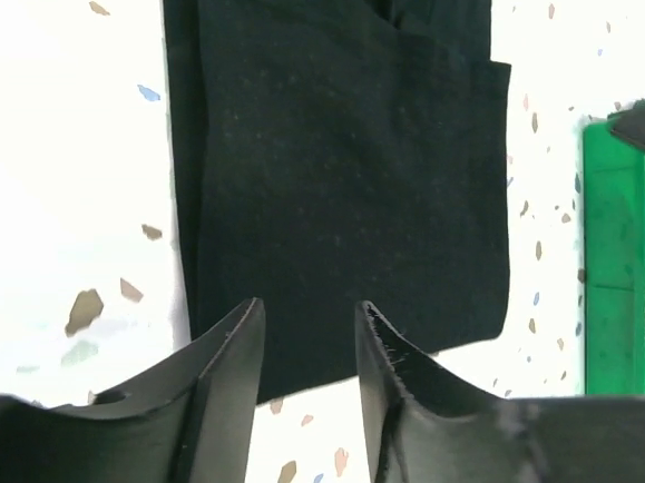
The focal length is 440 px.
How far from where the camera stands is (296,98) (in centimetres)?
23.5

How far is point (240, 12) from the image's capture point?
215mm

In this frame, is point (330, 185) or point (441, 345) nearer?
point (330, 185)

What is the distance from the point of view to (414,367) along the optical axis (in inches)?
3.45

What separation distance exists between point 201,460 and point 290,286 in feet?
0.531

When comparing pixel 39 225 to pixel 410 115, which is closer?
pixel 39 225

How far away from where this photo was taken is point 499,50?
1.162 ft

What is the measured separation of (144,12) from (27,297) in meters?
0.132

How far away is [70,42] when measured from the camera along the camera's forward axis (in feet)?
0.584

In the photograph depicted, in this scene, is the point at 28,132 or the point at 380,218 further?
the point at 380,218

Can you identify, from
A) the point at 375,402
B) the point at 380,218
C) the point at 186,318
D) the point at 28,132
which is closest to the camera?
the point at 375,402

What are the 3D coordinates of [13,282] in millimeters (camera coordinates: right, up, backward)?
(-121, -16, -171)

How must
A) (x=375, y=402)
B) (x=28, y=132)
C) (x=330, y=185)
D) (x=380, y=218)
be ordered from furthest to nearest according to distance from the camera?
(x=380, y=218) > (x=330, y=185) > (x=28, y=132) > (x=375, y=402)

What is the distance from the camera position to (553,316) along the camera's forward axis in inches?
16.76

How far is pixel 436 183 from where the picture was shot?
30.1cm

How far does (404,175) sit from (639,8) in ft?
1.588

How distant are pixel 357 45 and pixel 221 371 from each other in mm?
225

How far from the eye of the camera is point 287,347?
0.237 meters

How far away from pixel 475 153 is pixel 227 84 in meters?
0.198

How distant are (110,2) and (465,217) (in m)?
0.255

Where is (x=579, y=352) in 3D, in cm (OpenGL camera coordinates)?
(28.0, -12.1, -46.3)

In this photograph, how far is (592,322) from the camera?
1.502ft

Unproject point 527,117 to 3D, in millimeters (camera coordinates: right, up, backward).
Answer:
(184, 112, -383)
